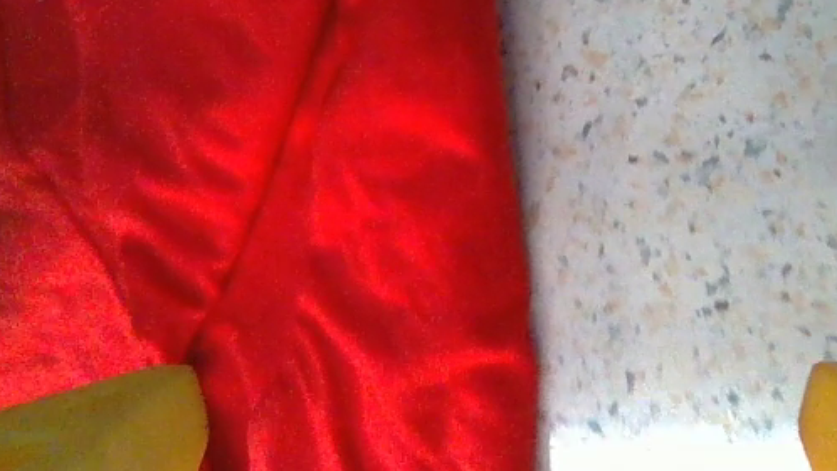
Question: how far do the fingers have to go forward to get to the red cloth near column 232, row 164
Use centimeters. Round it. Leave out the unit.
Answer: 7

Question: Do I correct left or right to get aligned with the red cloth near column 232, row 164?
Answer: left

